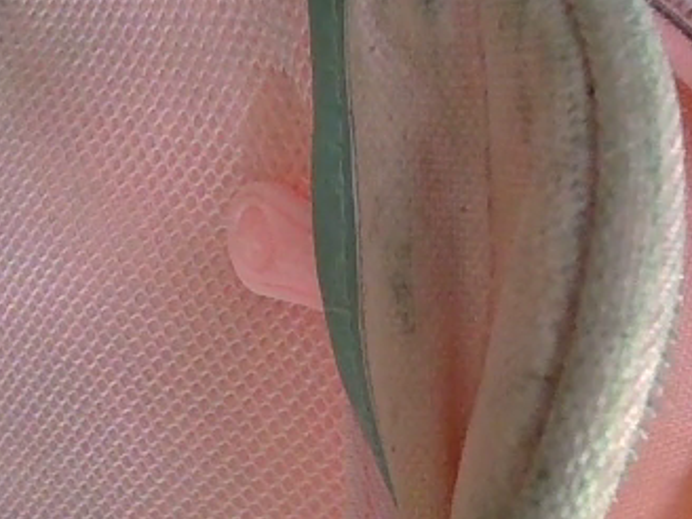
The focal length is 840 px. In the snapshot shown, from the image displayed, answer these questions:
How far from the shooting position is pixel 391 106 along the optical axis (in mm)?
102

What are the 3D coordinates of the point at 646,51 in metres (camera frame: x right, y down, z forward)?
(0.028, -0.020, 0.078)

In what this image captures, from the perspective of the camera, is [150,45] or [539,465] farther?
[150,45]

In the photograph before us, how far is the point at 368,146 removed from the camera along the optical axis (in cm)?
10.5

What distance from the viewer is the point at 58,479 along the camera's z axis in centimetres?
13.4

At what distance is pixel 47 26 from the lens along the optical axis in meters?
0.13

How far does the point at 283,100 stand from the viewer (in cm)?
11.5

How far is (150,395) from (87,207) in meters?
0.03

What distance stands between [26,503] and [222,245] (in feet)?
0.18

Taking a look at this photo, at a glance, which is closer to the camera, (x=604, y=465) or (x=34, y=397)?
(x=604, y=465)

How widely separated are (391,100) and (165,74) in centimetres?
3.8

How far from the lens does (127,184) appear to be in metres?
0.13

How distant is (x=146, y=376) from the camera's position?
128mm

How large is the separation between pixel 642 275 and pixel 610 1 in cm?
2.7

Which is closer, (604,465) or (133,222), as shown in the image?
(604,465)

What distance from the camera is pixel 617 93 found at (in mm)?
77

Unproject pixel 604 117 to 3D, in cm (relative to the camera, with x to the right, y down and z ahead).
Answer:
(2.4, -1.3, 7.6)

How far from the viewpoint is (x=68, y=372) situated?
132 mm

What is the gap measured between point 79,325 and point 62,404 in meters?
0.01

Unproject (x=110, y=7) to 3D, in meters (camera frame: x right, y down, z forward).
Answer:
(-0.034, -0.036, 0.125)
